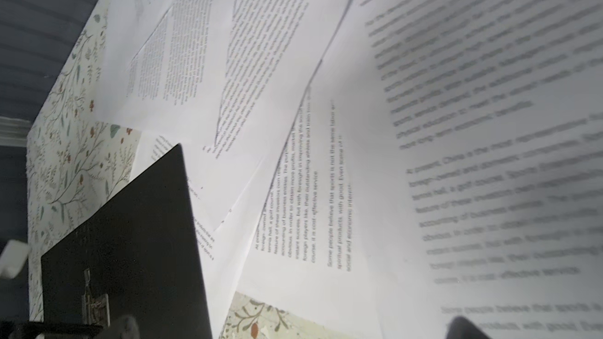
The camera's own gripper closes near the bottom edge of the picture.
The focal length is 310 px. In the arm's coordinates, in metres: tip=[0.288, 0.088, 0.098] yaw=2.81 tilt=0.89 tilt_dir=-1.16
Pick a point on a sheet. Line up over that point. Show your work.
Sheet: pixel (541, 45)
Where the gripper would land: (398, 279)
Offset right in the picture ≈ 0.068 m
Offset up in the picture ≈ 0.098 m
Picture right, in the arm's axes = (cos(yaw), sin(yaw)) = (cos(2.81), sin(2.81)) = (-0.946, 0.326)
Picture up, in the arm's axes = (-sin(yaw), cos(yaw)) = (-0.326, -0.946)
Move = offset right × picture right + offset up × picture up = 0.068 × (-0.946, 0.326) + 0.098 × (-0.326, -0.946) = (-0.096, -0.071) m
New position = tip + move = (0.288, 0.088) + (-0.096, -0.071) = (0.192, 0.017) m
Distance to move = √((-0.096)² + (-0.071)²) = 0.119 m
Lined up to begin with (within 0.02 m)? 0.119 ≥ 0.02, so no
